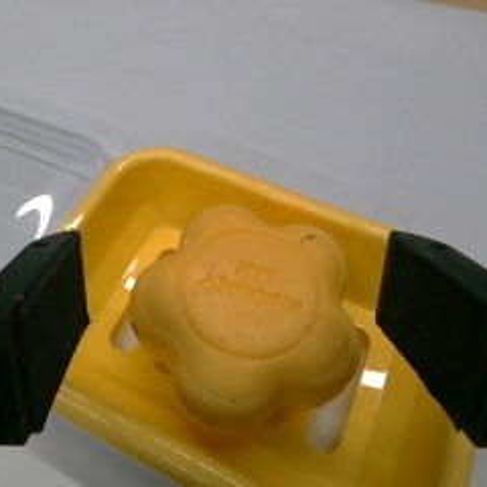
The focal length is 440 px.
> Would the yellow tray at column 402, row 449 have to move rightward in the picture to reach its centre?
no
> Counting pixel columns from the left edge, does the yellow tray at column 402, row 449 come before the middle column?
no
